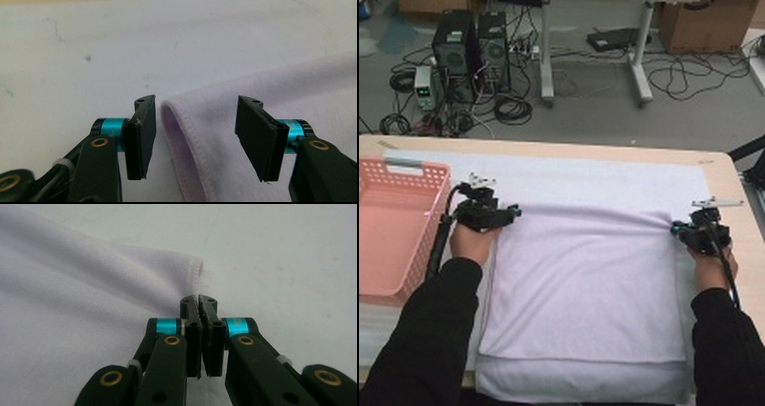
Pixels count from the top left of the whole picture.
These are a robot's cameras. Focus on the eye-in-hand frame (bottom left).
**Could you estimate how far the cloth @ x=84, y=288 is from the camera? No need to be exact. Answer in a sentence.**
The depth of the cloth @ x=84, y=288 is 0.13 meters.

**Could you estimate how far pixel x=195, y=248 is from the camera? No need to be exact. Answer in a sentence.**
The depth of pixel x=195, y=248 is 0.15 meters.

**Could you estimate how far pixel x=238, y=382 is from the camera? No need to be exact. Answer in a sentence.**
The depth of pixel x=238, y=382 is 0.07 meters.

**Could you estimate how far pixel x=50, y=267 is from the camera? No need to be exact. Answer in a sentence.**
The depth of pixel x=50, y=267 is 0.14 meters.

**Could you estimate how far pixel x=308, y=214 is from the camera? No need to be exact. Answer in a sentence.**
The depth of pixel x=308, y=214 is 0.17 meters.

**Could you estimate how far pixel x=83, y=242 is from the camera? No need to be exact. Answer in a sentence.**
The depth of pixel x=83, y=242 is 0.13 meters.

